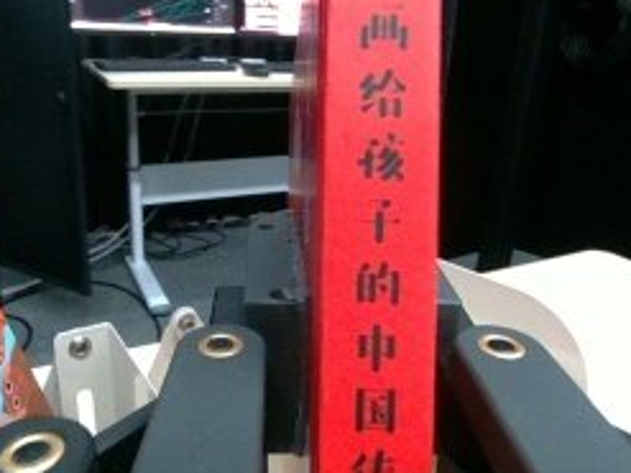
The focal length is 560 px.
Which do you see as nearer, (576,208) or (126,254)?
(576,208)

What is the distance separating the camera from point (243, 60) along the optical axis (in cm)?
200.9

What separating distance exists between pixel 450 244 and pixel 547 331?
1676 mm

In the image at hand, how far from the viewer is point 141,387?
208mm

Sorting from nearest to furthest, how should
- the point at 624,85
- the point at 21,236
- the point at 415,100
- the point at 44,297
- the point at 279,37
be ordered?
1. the point at 415,100
2. the point at 624,85
3. the point at 21,236
4. the point at 44,297
5. the point at 279,37

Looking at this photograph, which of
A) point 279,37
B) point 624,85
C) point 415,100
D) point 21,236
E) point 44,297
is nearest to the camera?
point 415,100

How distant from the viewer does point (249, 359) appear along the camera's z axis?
0.232 ft

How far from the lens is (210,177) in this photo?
2.167m

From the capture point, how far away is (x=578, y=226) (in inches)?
68.85

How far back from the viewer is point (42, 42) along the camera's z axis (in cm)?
143.8

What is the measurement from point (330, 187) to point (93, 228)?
2.359 meters

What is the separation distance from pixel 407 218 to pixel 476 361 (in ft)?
0.073

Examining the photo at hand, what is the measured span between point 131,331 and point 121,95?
820 mm

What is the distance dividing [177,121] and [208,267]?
0.591 meters

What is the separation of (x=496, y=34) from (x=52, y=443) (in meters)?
1.830

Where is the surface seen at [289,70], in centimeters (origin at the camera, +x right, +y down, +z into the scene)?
(-9.4, -59.5, 197.1)

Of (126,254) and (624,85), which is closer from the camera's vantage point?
(624,85)

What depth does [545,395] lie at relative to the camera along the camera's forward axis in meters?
0.065

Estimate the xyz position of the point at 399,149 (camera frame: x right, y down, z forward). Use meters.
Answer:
(0.009, -0.009, 0.060)

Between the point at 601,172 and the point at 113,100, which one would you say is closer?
the point at 601,172

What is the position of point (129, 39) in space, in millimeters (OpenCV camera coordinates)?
(-659, -694, 1894)

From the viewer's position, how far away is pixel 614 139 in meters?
1.630

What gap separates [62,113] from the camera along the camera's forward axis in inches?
59.11
